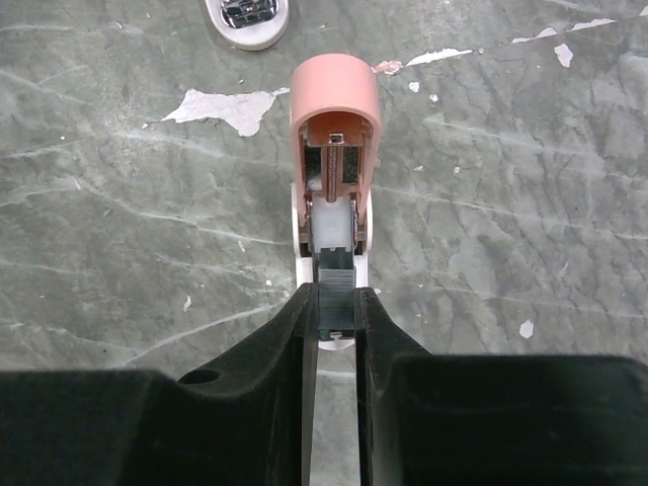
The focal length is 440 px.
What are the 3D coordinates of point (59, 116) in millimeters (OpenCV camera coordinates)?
(-95, -45, 163)

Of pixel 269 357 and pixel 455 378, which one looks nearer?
pixel 455 378

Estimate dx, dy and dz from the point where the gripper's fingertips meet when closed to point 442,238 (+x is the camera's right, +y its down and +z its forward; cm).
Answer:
(4.3, -2.0, 2.6)

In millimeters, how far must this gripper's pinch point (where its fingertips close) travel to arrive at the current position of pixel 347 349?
43

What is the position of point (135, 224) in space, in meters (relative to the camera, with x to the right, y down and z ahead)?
(-0.071, -0.007, 0.171)

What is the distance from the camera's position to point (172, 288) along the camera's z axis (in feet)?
0.58

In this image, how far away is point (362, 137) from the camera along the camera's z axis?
11.0cm

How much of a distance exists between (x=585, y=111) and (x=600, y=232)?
0.05 m

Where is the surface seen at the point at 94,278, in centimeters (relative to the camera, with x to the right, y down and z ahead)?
(-8.8, 1.4, 17.5)

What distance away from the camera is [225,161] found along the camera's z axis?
16.7 cm

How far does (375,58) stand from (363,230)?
65mm

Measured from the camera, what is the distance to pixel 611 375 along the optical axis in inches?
1.26

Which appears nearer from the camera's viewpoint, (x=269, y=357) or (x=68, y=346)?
(x=269, y=357)

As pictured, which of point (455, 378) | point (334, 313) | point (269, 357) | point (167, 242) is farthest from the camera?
point (167, 242)

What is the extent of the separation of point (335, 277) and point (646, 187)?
0.14 metres

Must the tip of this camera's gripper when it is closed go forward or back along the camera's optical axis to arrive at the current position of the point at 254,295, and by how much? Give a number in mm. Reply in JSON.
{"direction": "forward", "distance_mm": 28}

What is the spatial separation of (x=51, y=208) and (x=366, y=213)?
11.7 cm

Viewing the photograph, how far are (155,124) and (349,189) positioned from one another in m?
0.08

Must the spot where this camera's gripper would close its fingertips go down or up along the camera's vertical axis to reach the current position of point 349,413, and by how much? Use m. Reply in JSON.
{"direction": "down", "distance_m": 0.055}

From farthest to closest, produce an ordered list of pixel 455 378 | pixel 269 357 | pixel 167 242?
pixel 167 242
pixel 269 357
pixel 455 378

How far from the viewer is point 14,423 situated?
0.108ft

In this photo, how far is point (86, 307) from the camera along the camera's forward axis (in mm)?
177

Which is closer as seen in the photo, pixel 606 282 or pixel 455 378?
pixel 455 378

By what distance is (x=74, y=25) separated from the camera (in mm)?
158

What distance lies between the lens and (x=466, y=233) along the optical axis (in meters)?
0.17

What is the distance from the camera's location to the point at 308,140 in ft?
0.37

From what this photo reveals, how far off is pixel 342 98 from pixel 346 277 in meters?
0.07
